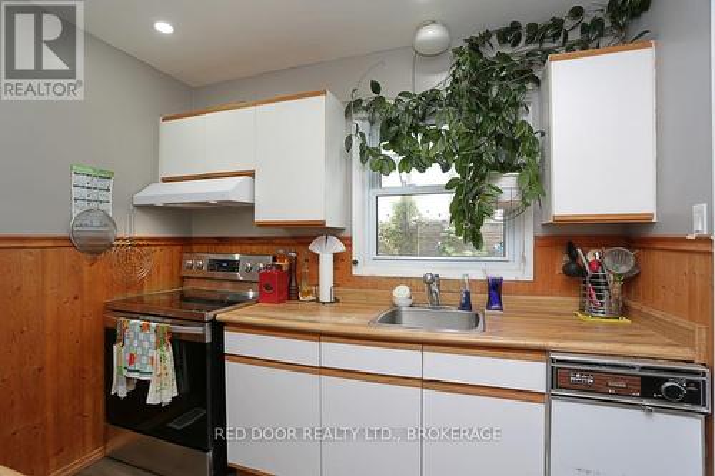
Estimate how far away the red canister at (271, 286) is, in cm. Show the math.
Edge pixels: (273, 265), (273, 304)
True size ≈ 23.5 cm
Size in the image = 304 - 265 = 39 px
Focal length ≈ 340 px
Distance from the camera = focal length · true size / size in the image = 340 · 23.5 / 39 = 204.9 cm
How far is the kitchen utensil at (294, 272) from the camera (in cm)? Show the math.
Edge pixels: (293, 251), (293, 299)
True size ≈ 31.2 cm
Size in the image = 299 - 251 = 48 px
Distance from the camera = focal length · true size / size in the image = 340 · 31.2 / 48 = 221.0 cm
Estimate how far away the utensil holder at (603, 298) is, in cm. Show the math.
Edge pixels: (601, 271), (601, 318)
True size ≈ 22.3 cm
Size in the image = 318 - 271 = 47 px
Distance from the camera = focal length · true size / size in the image = 340 · 22.3 / 47 = 161.3 cm
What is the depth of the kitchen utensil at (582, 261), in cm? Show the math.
Edge pixels: (578, 247), (587, 275)
True size ≈ 15.1 cm
Size in the image = √((587 - 578)² + (275 - 247)²) = 29 px
Distance from the camera = focal length · true size / size in the image = 340 · 15.1 / 29 = 177.0 cm
